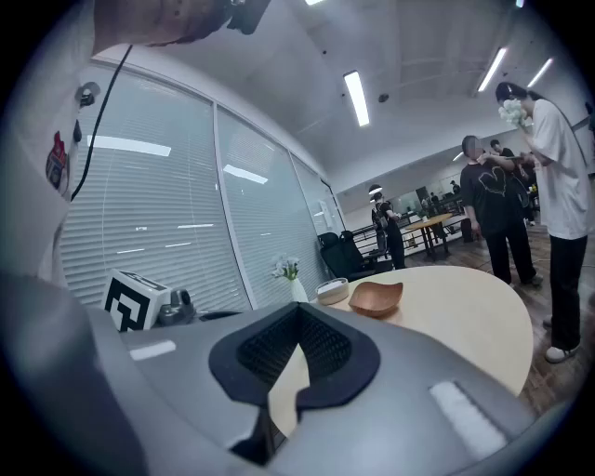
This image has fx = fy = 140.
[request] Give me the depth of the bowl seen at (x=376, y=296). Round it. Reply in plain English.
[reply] Roughly 0.6 metres.
